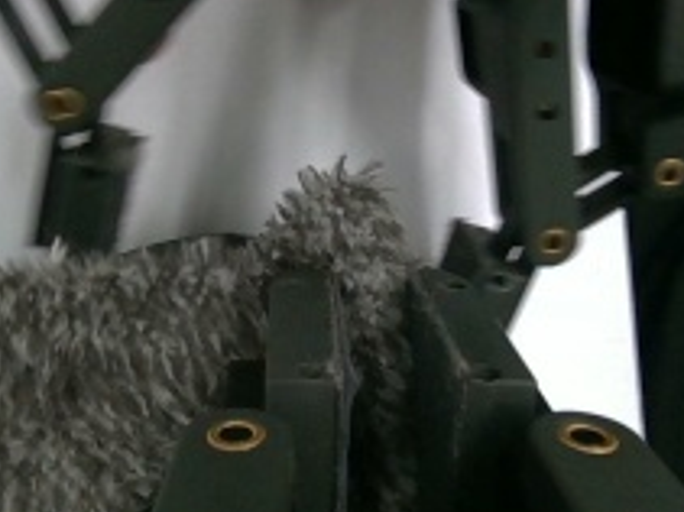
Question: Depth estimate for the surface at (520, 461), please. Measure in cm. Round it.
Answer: 7 cm

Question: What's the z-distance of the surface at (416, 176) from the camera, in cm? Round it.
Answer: 18 cm

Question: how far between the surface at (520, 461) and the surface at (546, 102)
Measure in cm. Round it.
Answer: 7 cm

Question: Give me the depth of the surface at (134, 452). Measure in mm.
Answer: 85 mm

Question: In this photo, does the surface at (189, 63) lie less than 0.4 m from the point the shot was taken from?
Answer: Yes

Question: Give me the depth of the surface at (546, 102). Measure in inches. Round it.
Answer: 5 in

